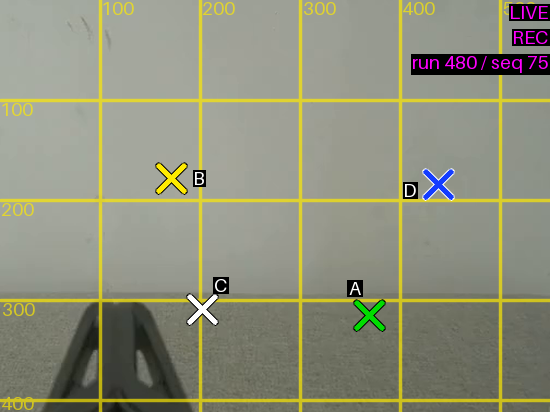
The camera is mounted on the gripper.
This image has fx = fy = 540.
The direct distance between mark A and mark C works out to 12.0 centimetres.
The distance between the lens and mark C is 40.4 centimetres.
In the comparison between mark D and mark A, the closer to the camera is mark A.
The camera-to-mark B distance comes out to 52.2 centimetres.
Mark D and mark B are 24.2 centimetres apart.
